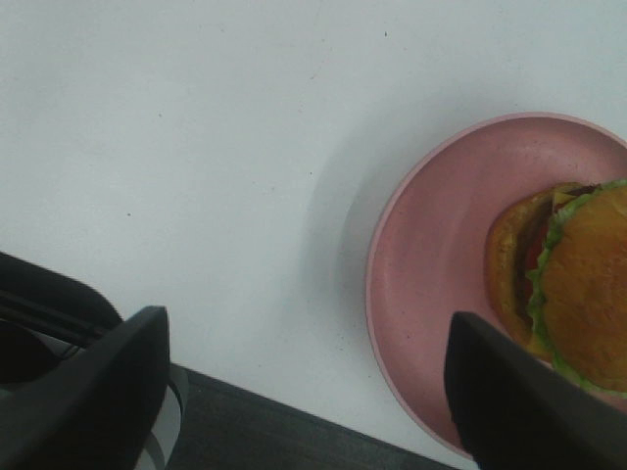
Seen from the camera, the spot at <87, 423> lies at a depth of 2.9 in.
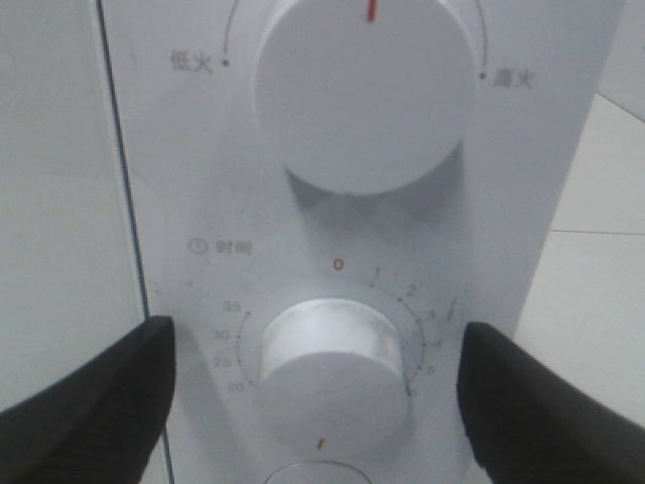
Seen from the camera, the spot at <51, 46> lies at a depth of 3.7 in.
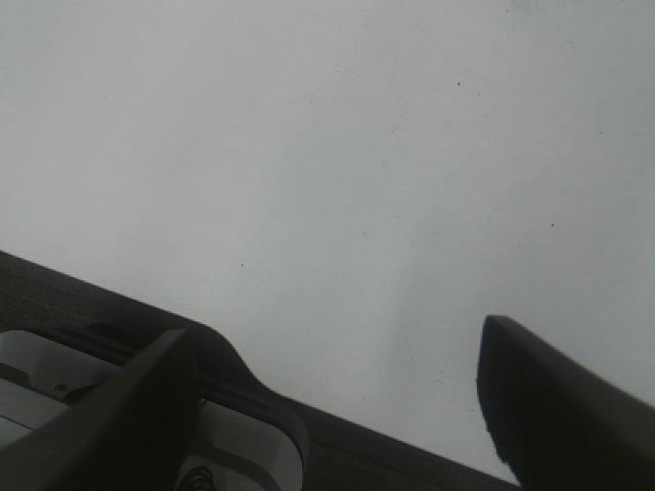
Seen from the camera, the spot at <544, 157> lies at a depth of 13.3 in.
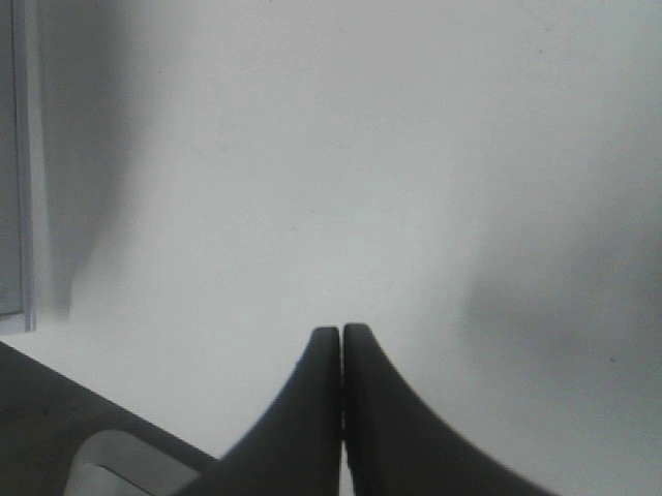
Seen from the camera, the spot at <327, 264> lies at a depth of 8.4 in.
